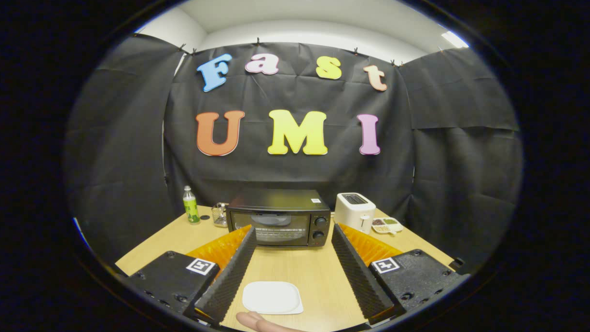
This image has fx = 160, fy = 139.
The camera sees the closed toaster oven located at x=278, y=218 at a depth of 444 millimetres.
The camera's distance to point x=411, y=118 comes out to 996 millimetres.
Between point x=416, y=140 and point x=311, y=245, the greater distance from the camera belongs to point x=416, y=140.
